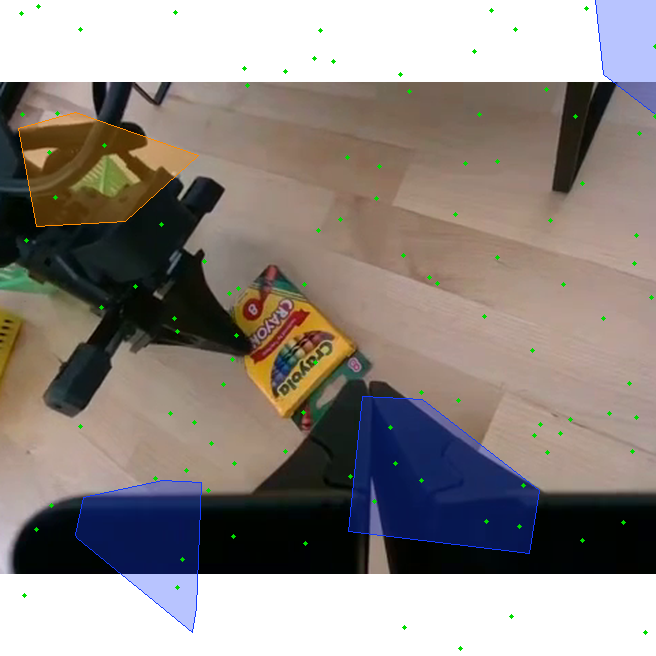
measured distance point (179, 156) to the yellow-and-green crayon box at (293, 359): 25.2 centimetres
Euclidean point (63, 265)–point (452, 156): 26.4 centimetres
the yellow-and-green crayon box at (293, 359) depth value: 30.7 centimetres
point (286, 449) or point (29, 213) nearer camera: point (29, 213)
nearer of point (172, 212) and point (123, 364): point (172, 212)
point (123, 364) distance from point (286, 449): 18.0 centimetres
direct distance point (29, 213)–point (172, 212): 7.3 centimetres
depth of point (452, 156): 31.9 centimetres
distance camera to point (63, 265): 24.8 centimetres
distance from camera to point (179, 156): 42.6 centimetres
